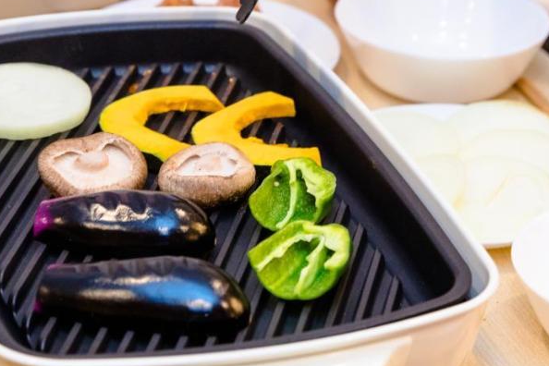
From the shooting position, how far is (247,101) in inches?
47.4

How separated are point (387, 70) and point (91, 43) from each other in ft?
1.24

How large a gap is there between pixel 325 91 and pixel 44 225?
338mm

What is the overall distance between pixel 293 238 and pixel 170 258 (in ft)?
0.38

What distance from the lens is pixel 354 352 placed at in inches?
33.2

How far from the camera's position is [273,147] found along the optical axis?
1144 mm

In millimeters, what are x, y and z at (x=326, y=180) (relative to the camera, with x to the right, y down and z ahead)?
(47, -2, 1068)

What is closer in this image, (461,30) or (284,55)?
(284,55)

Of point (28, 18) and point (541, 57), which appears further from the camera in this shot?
point (541, 57)

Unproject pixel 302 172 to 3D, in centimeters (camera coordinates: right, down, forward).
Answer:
(3, -1, 106)

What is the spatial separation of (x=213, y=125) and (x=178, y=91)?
0.22ft

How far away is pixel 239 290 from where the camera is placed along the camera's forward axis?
0.92m

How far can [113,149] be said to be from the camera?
110 centimetres

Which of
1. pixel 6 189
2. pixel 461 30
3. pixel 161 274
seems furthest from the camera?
pixel 461 30

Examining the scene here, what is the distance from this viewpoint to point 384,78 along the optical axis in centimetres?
146

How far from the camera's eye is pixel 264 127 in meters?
1.21

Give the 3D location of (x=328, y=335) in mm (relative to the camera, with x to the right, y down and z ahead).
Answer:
(38, 108, 849)

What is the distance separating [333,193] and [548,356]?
0.25 m

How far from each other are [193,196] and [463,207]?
0.31 m

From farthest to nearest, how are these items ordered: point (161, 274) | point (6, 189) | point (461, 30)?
point (461, 30) → point (6, 189) → point (161, 274)

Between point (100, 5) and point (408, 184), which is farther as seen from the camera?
point (100, 5)

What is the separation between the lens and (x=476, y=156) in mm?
1300

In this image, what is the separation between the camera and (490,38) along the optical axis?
5.16ft
